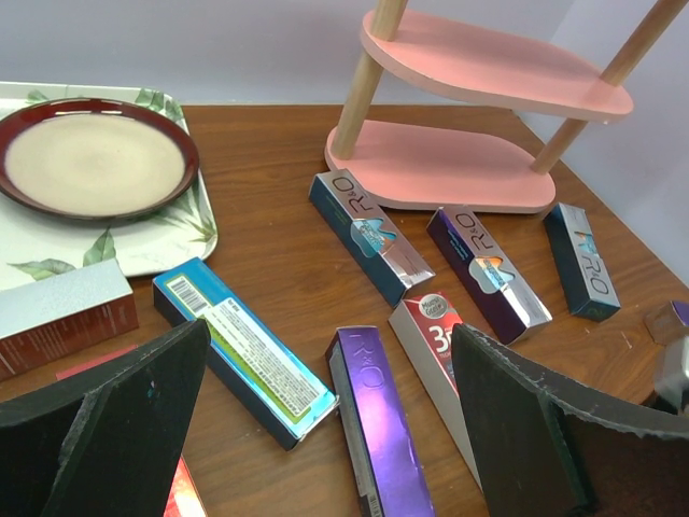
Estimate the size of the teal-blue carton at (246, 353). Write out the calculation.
Real size ≈ 18.5 cm
Opposite edges: (169, 271), (313, 425)
Size in the image = √((313 − 169)² + (425 − 271)²) = 211 px
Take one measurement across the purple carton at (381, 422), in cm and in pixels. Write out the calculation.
Real size ≈ 5.1 cm
Opposite edges: (346, 433), (404, 416)
Size in the image = √((404 − 346)² + (433 − 416)²) = 60 px
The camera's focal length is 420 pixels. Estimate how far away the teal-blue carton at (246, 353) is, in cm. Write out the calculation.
Depth = focal length × real size / size in the image = 420 × 18.5 / 211 = 36.8 cm
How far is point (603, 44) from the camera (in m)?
0.787
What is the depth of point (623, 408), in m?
0.075
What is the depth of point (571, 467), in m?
0.070
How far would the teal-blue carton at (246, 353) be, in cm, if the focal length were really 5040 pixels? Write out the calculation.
Depth = focal length × real size / size in the image = 5040 × 18.5 / 211 = 441.9 cm
